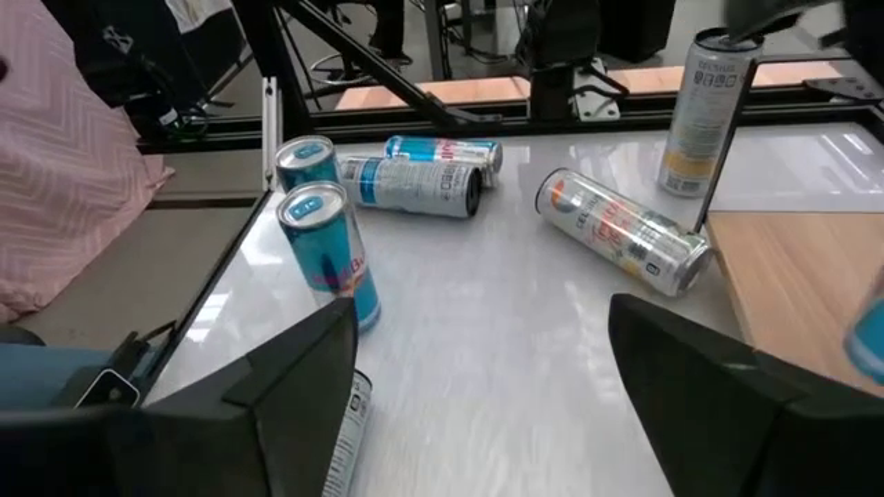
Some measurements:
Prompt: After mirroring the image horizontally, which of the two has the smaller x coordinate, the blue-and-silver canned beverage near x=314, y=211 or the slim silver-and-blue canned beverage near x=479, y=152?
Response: the slim silver-and-blue canned beverage

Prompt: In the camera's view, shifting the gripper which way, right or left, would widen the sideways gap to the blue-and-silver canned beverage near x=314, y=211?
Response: right

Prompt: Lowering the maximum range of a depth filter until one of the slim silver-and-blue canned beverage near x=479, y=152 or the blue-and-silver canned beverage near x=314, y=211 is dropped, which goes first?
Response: the slim silver-and-blue canned beverage

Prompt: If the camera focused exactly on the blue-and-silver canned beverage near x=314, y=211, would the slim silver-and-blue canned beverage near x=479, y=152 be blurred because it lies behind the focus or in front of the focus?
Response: behind the focus

